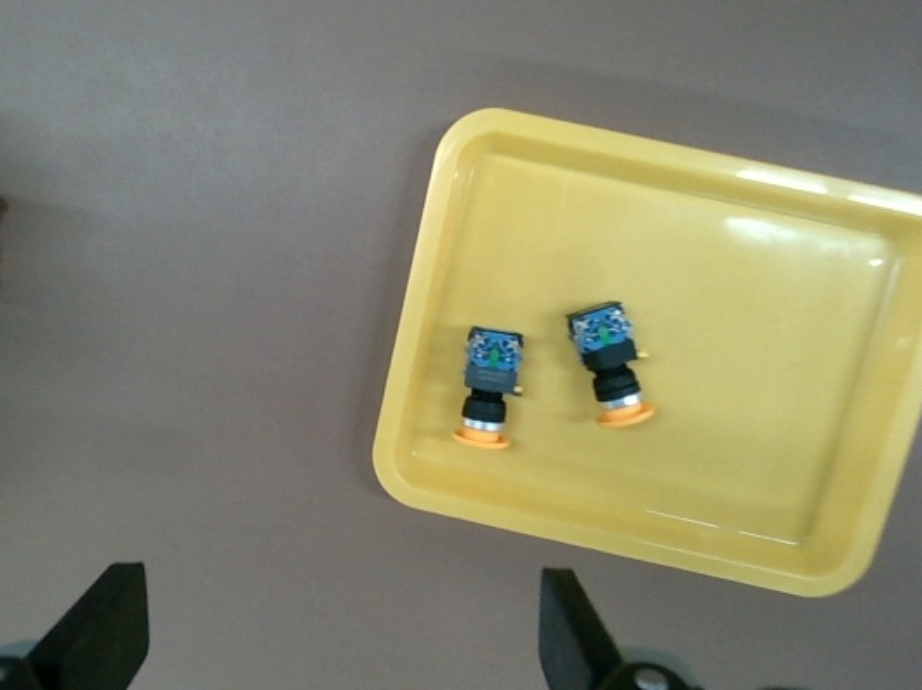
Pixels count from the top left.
Input: Tell me whether the yellow tray seen at [427, 284] is left or right of the end effector.
Output: right
Input: Advance the TCP 50 centimeters along its approach direction: would it remain short of the yellow tray seen at [427, 284]?
Output: nope
